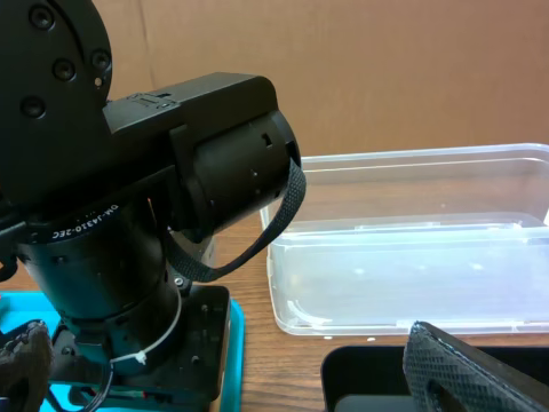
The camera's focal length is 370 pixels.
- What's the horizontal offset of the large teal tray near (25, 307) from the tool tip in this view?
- 0.218 m left
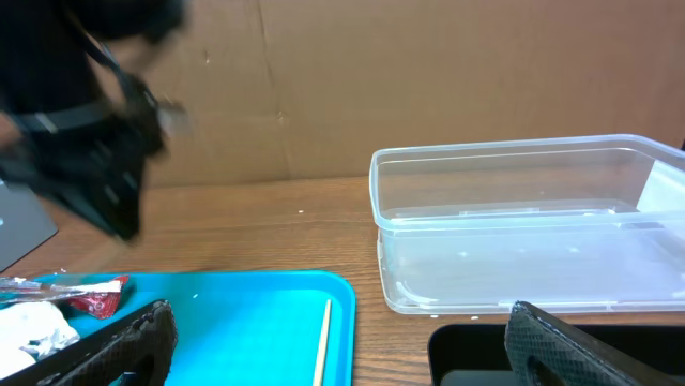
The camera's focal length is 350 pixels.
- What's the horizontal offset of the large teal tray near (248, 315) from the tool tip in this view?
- 0.093 m left
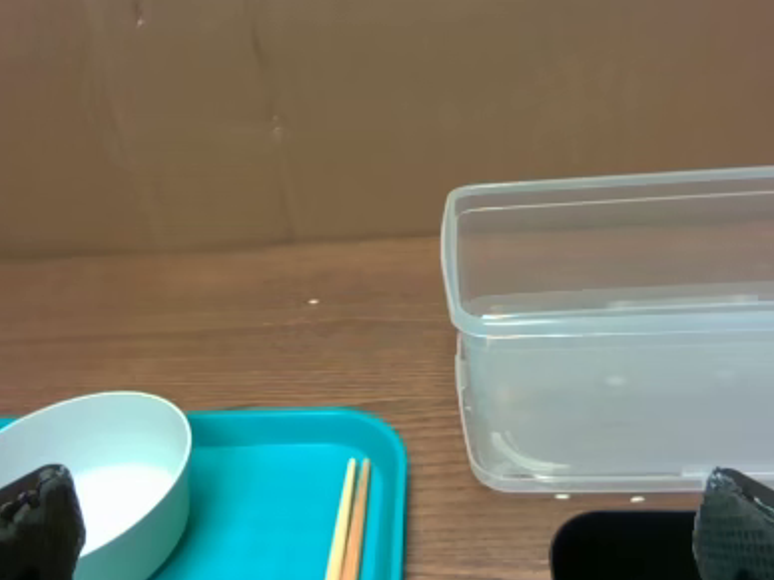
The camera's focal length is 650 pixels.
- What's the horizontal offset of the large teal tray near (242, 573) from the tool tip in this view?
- 0.068 m left
